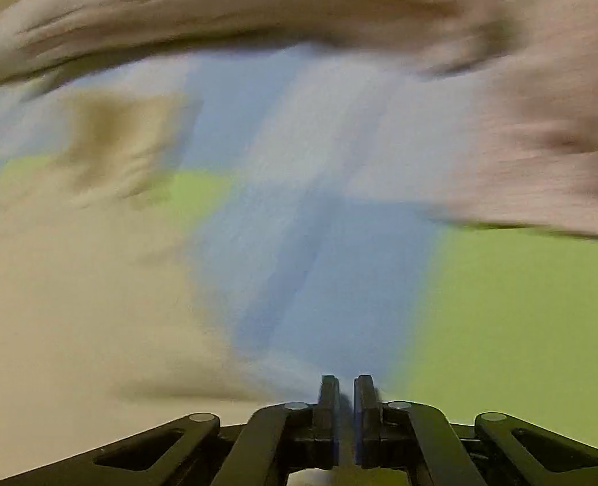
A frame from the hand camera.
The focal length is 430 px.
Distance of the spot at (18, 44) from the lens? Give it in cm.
51.3 centimetres
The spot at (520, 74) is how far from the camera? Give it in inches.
7.8 inches
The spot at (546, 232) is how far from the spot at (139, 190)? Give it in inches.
10.6 inches
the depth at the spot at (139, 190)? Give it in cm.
30.6 centimetres
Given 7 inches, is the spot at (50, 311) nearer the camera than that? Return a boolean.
false
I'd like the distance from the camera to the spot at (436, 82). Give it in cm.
25.2 centimetres
